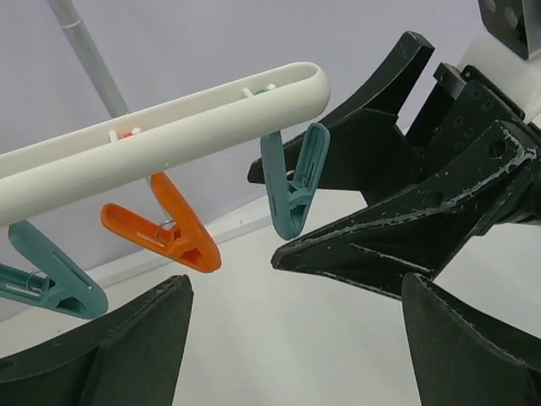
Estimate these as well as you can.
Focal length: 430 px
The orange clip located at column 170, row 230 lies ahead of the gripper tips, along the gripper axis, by 0.036 meters.
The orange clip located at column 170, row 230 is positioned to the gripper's left.
